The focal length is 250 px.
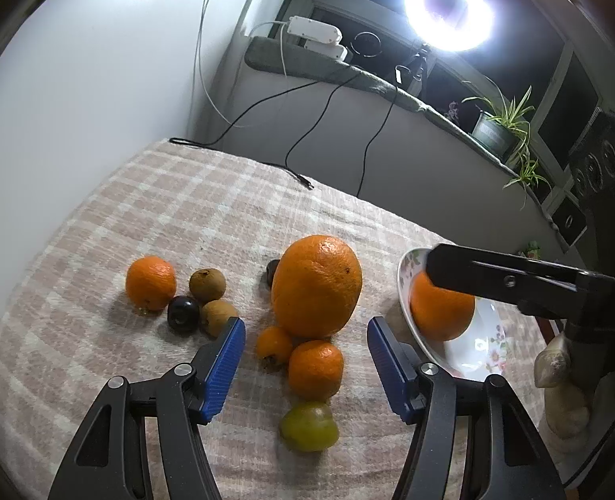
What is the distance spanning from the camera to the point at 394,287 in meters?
0.254

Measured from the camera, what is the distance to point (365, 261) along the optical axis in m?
0.264

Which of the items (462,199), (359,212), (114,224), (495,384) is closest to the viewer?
(495,384)

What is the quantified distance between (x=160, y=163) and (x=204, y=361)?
0.276 meters

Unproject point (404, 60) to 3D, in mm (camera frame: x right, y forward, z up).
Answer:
(272, 497, 537)

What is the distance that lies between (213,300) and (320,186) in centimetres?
25.4

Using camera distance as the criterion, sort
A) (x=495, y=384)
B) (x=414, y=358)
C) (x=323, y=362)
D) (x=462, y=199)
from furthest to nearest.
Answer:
1. (x=462, y=199)
2. (x=323, y=362)
3. (x=414, y=358)
4. (x=495, y=384)

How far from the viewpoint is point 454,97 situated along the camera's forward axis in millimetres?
975

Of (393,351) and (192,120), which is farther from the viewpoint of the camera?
(192,120)

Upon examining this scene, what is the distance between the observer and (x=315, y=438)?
0.342 ft

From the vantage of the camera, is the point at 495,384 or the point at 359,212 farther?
the point at 359,212

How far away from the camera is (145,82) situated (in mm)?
213

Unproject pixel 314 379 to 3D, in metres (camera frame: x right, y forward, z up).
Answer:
(0.004, 0.125, -0.073)

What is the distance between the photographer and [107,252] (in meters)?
0.153

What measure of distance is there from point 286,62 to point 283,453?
0.615 m

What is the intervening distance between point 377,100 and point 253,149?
1.044 feet

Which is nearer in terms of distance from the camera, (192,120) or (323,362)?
(323,362)

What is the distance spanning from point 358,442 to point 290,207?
0.808 feet

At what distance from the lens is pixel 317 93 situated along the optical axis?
0.466 meters

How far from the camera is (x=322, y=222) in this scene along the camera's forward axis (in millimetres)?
287

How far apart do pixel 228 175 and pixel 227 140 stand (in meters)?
0.330

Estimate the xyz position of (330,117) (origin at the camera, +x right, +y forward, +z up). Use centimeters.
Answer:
(5.3, 50.6, 30.5)

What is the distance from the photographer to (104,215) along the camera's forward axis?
6.88 inches
